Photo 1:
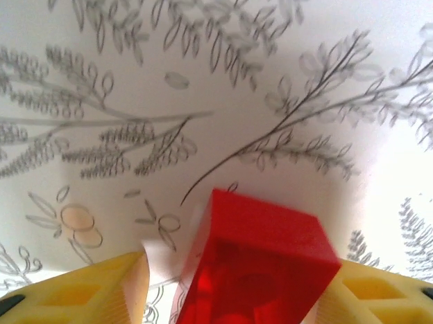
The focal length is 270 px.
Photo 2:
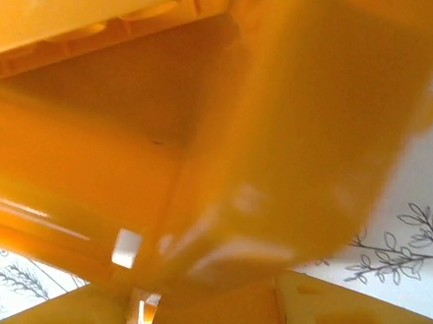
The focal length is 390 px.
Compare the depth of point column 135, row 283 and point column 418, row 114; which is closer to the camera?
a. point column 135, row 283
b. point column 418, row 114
a. point column 135, row 283
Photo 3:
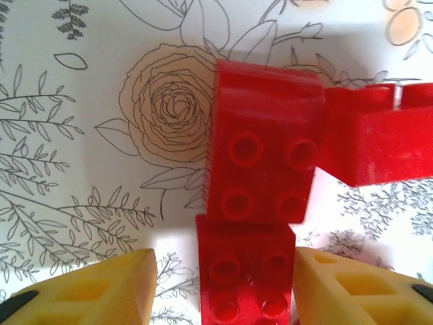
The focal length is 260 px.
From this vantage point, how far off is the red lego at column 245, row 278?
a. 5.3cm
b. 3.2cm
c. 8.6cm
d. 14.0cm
c. 8.6cm
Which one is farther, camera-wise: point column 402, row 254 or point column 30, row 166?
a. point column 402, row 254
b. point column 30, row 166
a. point column 402, row 254
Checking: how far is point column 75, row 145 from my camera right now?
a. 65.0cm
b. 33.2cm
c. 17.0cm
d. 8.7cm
d. 8.7cm
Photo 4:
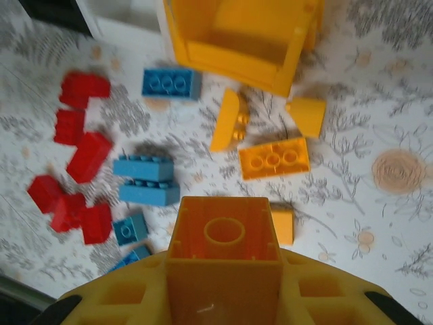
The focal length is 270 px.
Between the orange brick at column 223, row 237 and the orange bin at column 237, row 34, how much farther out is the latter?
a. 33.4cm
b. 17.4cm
b. 17.4cm
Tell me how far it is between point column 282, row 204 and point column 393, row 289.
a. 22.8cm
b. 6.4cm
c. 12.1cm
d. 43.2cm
c. 12.1cm
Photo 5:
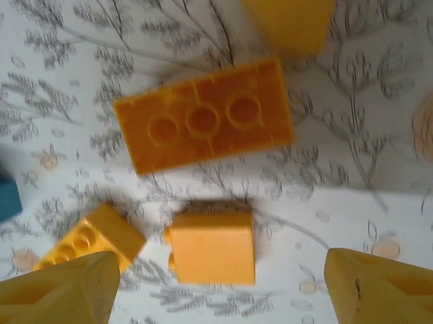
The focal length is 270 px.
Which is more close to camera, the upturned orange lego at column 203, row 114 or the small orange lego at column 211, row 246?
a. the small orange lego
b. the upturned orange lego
b. the upturned orange lego
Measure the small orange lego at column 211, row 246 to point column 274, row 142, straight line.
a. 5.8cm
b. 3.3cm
a. 5.8cm
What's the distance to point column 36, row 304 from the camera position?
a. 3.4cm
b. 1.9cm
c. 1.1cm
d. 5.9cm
d. 5.9cm
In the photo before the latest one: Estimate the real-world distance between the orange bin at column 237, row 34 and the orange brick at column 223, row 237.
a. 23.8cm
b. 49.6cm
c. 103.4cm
a. 23.8cm
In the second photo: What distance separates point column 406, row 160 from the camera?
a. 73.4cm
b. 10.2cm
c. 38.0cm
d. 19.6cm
b. 10.2cm
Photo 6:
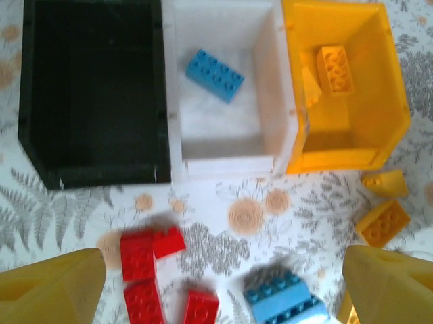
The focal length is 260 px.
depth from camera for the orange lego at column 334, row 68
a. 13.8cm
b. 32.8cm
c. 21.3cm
b. 32.8cm
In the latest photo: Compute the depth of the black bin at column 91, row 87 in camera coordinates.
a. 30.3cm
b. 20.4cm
a. 30.3cm
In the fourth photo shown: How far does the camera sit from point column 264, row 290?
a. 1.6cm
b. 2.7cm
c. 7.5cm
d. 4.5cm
c. 7.5cm
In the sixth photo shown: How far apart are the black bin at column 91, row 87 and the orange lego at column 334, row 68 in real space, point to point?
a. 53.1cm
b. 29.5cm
b. 29.5cm
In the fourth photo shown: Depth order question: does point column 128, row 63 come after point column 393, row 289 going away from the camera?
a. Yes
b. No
a. Yes
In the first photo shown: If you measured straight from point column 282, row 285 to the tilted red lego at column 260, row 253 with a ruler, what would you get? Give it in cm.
1.2cm
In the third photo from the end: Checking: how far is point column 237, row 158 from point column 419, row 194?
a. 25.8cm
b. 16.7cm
b. 16.7cm
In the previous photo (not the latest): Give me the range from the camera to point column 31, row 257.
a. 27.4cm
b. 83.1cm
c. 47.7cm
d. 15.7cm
d. 15.7cm
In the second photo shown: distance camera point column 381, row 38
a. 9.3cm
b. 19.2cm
a. 9.3cm
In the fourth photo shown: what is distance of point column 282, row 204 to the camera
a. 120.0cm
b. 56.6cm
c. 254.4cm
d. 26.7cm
d. 26.7cm
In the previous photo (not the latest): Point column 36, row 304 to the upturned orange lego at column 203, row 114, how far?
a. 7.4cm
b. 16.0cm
a. 7.4cm
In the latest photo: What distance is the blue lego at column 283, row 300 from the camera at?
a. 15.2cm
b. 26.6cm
b. 26.6cm
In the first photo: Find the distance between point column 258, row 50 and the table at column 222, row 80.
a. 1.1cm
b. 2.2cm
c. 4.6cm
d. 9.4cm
a. 1.1cm
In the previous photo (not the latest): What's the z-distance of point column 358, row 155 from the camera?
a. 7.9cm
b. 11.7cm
b. 11.7cm
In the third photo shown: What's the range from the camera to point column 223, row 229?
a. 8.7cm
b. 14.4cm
a. 8.7cm
